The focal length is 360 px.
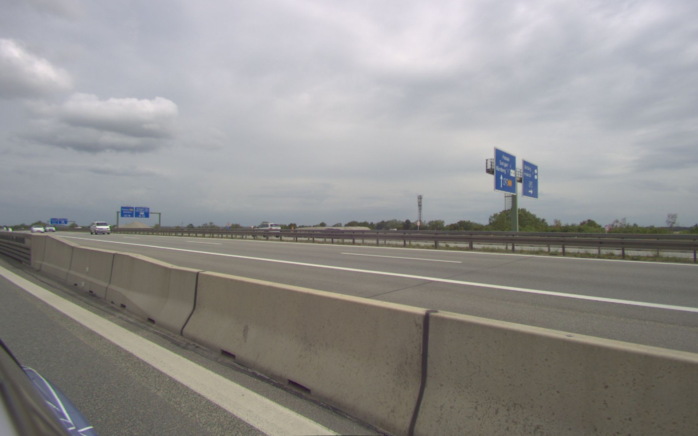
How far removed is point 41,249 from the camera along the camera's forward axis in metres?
12.0

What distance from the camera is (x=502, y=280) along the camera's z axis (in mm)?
8748

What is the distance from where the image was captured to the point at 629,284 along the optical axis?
26.5 ft

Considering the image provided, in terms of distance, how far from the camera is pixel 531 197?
4363 centimetres

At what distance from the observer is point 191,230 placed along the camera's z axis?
135 feet

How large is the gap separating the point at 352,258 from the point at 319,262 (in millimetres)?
1720

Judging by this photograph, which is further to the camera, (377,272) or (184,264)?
(184,264)

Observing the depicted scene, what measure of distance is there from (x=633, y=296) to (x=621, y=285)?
114cm

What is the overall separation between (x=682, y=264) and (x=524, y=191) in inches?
1288

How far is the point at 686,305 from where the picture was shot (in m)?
6.02

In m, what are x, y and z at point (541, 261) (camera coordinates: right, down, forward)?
(6.93, 1.52, 12.69)

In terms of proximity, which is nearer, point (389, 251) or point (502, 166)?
point (389, 251)

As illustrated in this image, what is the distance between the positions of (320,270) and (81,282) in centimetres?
597

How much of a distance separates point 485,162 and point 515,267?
89.1ft

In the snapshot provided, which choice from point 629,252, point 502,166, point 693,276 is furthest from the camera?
point 502,166

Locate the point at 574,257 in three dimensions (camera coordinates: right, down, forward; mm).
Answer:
(8694, 1504, 13659)

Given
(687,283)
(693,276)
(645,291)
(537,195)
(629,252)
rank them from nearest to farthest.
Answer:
(645,291)
(687,283)
(693,276)
(629,252)
(537,195)

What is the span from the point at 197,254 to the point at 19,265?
258 inches

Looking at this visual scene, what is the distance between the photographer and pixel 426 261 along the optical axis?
13.2 meters

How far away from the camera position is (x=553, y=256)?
14208mm

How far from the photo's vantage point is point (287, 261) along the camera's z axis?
13.7 meters

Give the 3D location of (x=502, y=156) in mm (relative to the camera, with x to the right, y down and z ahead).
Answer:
(16189, -5978, 37020)

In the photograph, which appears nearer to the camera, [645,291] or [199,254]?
[645,291]
